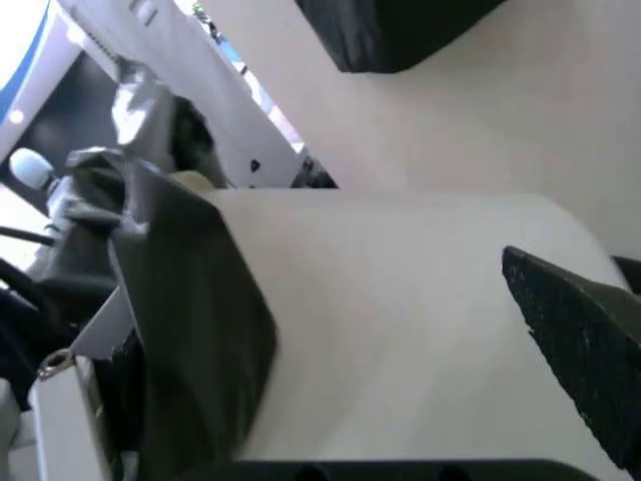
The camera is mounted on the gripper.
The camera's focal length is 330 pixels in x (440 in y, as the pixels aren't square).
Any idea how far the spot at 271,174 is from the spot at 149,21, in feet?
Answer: 2
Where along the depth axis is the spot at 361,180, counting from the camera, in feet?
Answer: 3
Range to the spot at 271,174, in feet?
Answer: 5
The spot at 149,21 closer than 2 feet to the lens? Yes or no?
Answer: No
